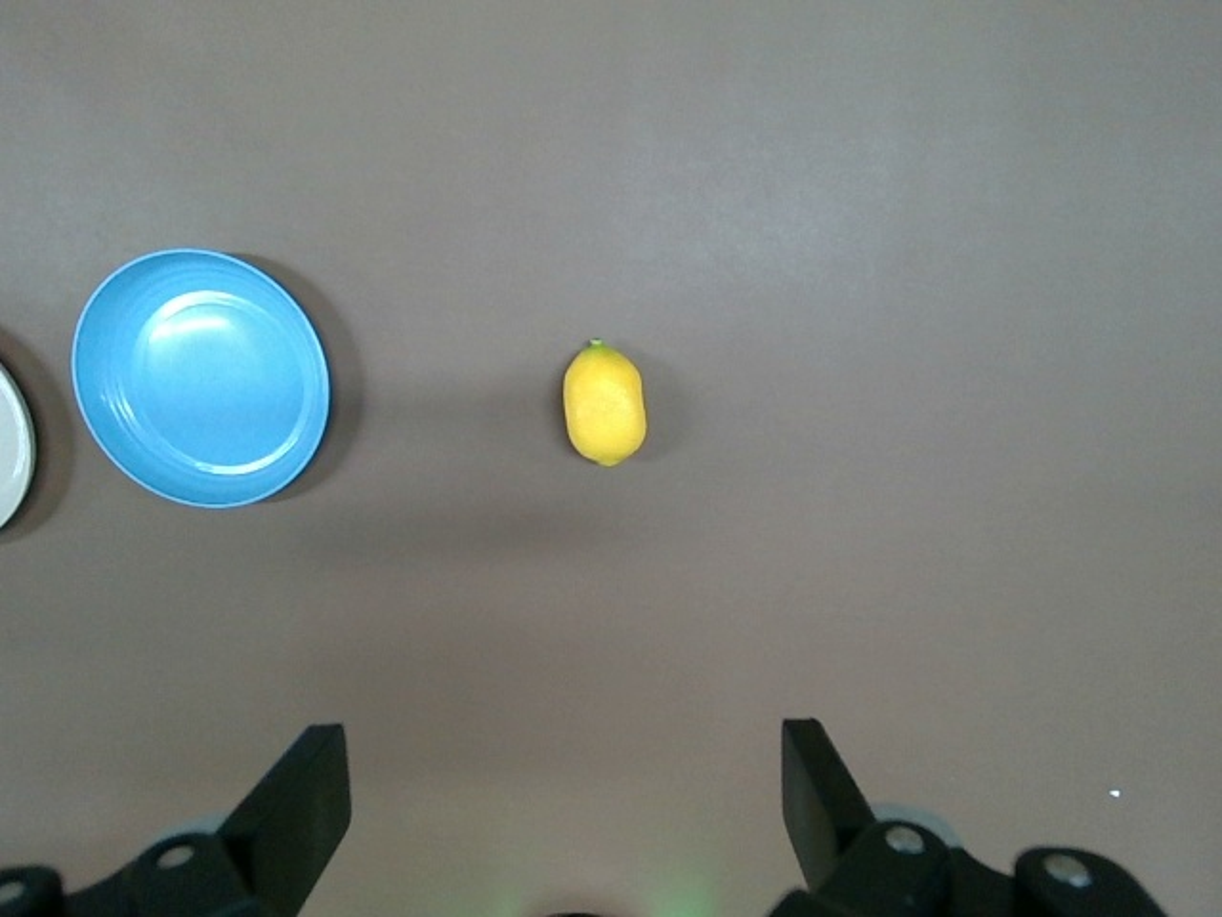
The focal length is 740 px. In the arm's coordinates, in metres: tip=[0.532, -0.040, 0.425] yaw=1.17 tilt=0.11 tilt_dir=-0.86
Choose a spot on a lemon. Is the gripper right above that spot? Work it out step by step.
Lemon: pixel (604, 404)
Going straight down, the gripper lands at: (620, 434)
Offset right in the image ~ -0.011 m
Offset up in the image ~ 0.023 m
Image right, in the arm's axes = (cos(yaw), sin(yaw)) = (cos(1.17), sin(1.17)) = (0.390, 0.921)
Image up, in the arm's axes = (-sin(yaw), cos(yaw)) = (-0.921, 0.390)
Move = offset right * image right + offset up * image up = -0.011 * (0.390, 0.921) + 0.023 * (-0.921, 0.390) = (-0.025, -0.001) m
Goal = tip + move = (0.532, -0.040) + (-0.025, -0.001) = (0.507, -0.041) m
Length of the move = sqrt((-0.025)**2 + (-0.001)**2) = 0.025 m
Lined up (within 0.02 m)? 0.025 >= 0.02, so no
